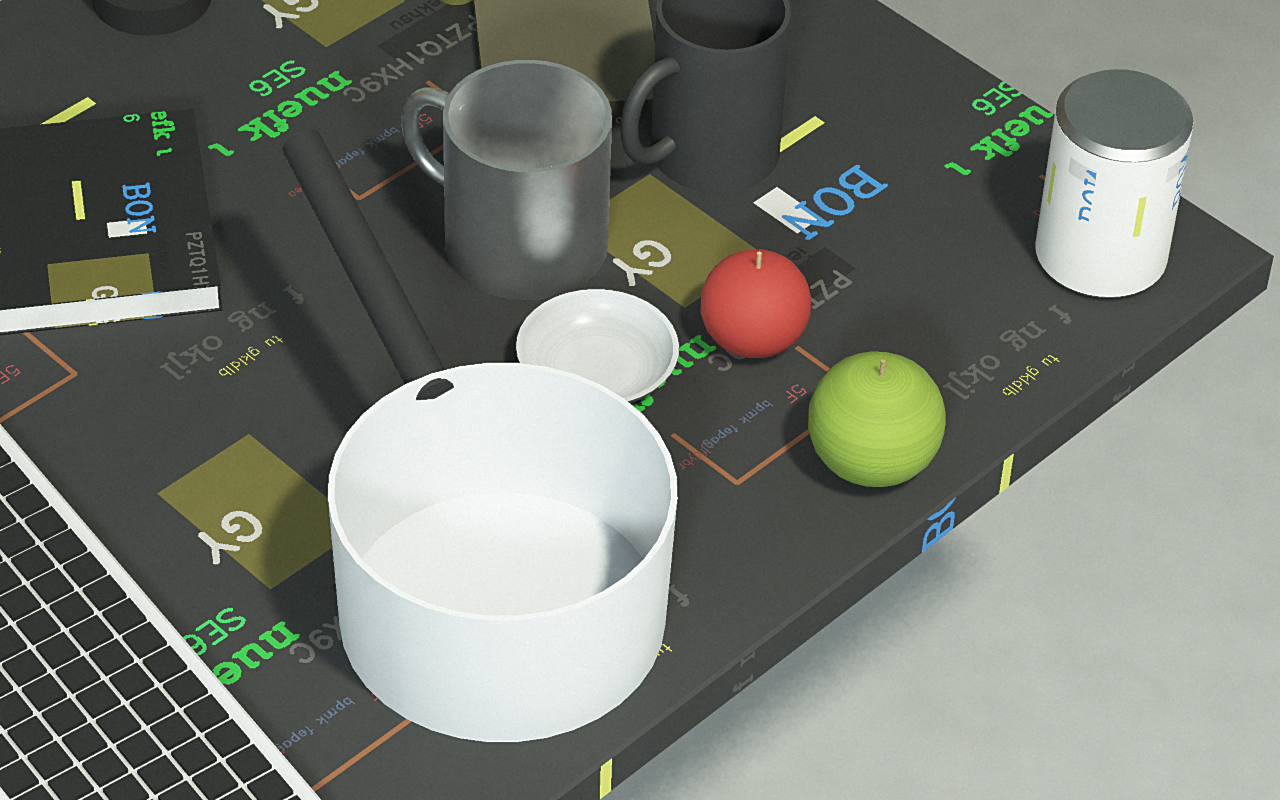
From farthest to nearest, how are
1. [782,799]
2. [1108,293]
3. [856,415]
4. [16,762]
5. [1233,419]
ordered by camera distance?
[1233,419], [782,799], [1108,293], [856,415], [16,762]

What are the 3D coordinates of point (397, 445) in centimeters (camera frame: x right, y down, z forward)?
(-12.2, 2.3, 180.1)

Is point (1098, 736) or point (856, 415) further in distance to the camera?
point (1098, 736)

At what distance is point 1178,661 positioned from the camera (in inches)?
102.71

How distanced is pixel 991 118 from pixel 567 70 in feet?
0.904

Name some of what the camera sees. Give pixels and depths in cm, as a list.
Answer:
- mug (713, 93): 197.3 cm

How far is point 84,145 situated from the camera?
2.009m

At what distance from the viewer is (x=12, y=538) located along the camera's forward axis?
1.808m

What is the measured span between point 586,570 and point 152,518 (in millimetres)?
227

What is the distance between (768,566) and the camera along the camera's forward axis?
6.011 ft

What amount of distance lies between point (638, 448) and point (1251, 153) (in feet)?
4.385

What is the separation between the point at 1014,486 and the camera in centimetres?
272.5

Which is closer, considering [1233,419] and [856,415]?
[856,415]

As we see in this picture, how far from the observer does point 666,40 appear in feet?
6.456

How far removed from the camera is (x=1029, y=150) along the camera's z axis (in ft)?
6.756

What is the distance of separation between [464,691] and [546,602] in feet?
0.330

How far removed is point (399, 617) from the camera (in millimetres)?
1699

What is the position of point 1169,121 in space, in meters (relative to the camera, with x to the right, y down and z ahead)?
(0.284, -0.149, 1.914)
